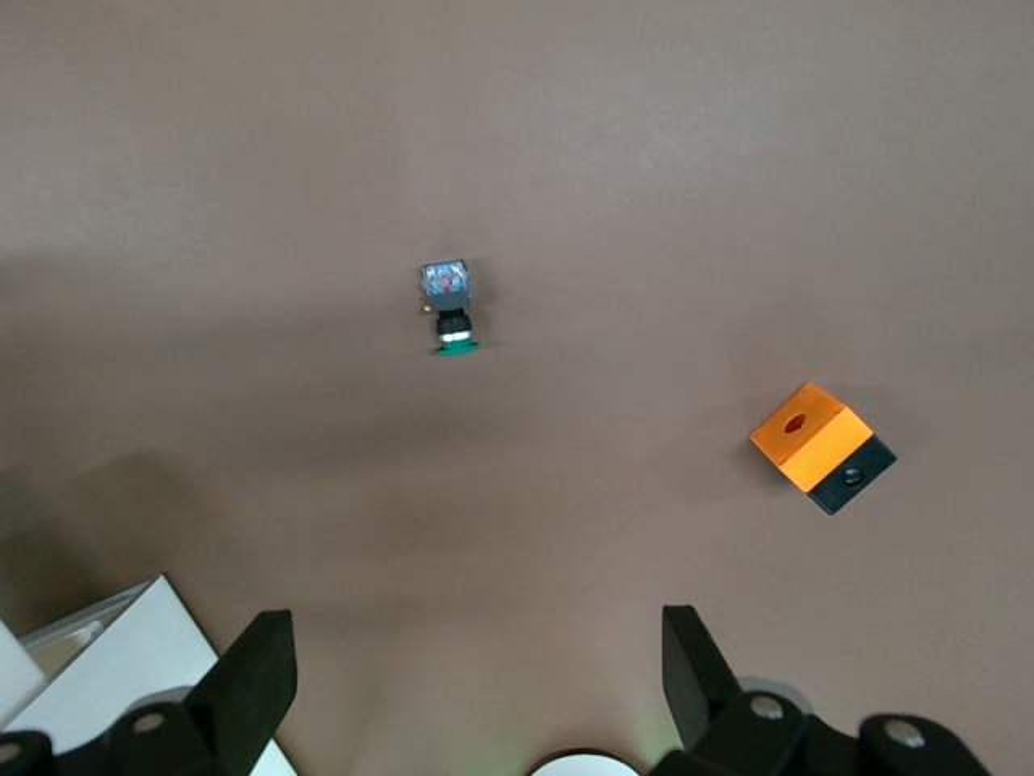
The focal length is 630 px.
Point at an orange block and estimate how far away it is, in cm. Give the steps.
Position in the image: (813, 432)
Endpoints: (778, 466), (843, 405)
Span in pixels = √((843 - 778)² + (466 - 405)²) = 89 px
Physical span ≈ 6.9 cm
Distance = focal length × physical span / span in pixels = 630 × 6.9 / 89 = 48.8 cm
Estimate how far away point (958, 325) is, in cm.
54.0
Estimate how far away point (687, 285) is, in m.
0.535
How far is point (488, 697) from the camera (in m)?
0.663
